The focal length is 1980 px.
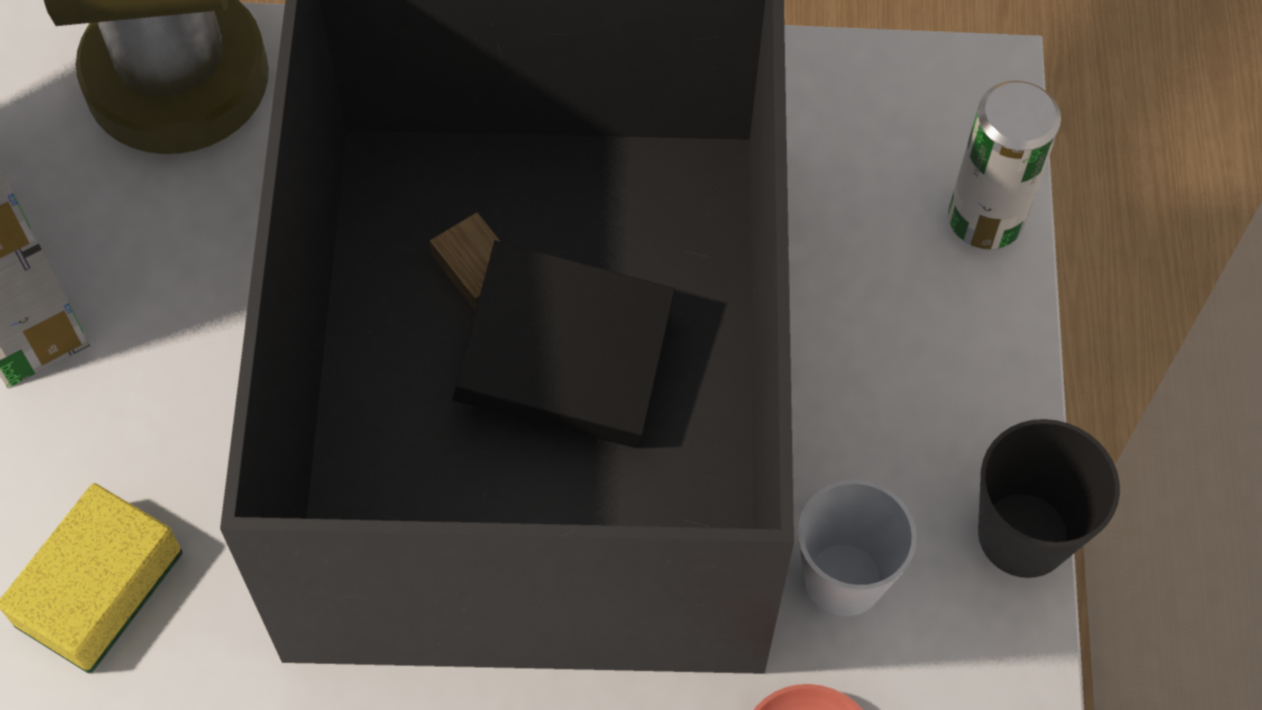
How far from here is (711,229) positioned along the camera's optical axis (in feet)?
4.500

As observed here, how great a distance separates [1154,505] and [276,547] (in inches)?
45.65

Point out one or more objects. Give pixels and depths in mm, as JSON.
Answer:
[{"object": "block", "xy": [465, 255], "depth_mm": 1337}, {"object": "sponge", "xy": [91, 578], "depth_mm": 1211}]

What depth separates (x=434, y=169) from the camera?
1392 mm

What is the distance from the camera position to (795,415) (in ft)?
4.298

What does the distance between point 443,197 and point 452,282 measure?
68 mm

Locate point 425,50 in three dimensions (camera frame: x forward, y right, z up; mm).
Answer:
(1318, -137, 203)

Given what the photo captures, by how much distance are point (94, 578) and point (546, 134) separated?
0.443 meters

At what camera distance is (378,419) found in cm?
130.3

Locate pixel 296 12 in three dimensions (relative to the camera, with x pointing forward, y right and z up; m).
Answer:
(1.189, -0.201, 0.206)

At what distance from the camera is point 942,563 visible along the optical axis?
4.145 ft

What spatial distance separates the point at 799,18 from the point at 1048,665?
1526 millimetres

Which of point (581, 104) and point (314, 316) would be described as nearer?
point (314, 316)

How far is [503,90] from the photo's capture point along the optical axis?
1.358 metres

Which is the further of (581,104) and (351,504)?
(581,104)

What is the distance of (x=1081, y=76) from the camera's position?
8.467ft

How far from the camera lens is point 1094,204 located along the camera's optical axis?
2.492 metres
